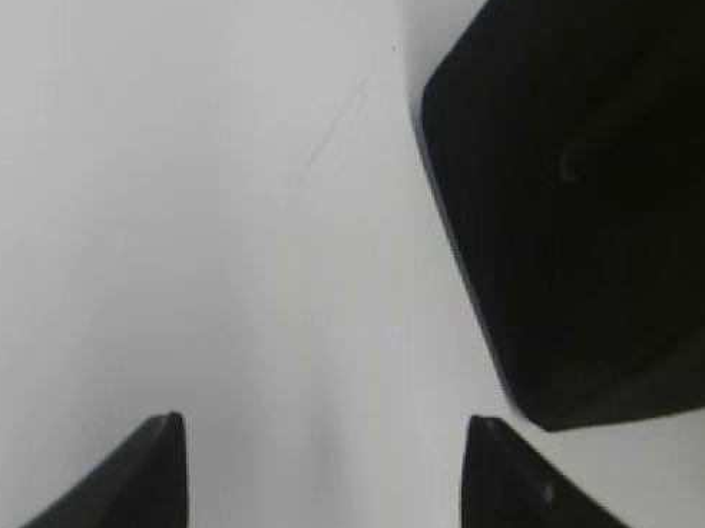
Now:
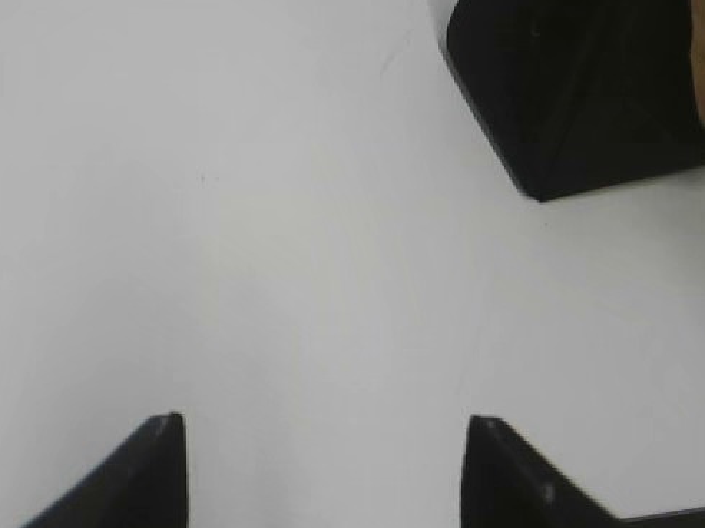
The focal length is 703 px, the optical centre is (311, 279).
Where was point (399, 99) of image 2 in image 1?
[327, 220]
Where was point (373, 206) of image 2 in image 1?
[264, 439]
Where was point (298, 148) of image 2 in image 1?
[152, 316]
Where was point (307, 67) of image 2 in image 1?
[181, 152]
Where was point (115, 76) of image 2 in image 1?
out of view
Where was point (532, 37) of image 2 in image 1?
[551, 209]
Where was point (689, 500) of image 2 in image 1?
out of view
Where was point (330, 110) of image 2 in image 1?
[211, 241]
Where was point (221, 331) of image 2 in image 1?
out of view
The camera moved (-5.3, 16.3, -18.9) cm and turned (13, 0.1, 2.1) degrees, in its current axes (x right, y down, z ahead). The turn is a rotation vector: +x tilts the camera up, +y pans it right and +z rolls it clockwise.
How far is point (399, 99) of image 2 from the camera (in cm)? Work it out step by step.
Same point in image 1: (327, 220)
Lens distortion: small
With the camera's turn undone = (327, 220) rotated by (-13, -0.1, -2.1) degrees = (327, 380)
Parallax in y = 380 - 99 = 281 px
Pixels from centre = 380 - 279 = 101 px
Depth = (focal length · move down - pixels from centre · move ahead) / parallax = (703 · 16.3 - 101 · (-18.9)) / 281 = (11458.9 - (-1908.9)) / 281 = 13367.8 / 281 = 47.6 cm
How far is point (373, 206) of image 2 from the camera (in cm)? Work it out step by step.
Same point in image 1: (264, 439)
Lens distortion: small
With the camera's turn undone = (264, 439) rotated by (-13, -0.1, -2.1) degrees = (268, 621)
Parallax in y = 621 - 206 = 415 px
Pixels from centre = 621 - 279 = 342 px
Depth = (focal length · move down - pixels from centre · move ahead) / parallax = (703 · 16.3 - 342 · (-18.9)) / 415 = (11458.9 - (-6463.8)) / 415 = 17922.7 / 415 = 43.2 cm
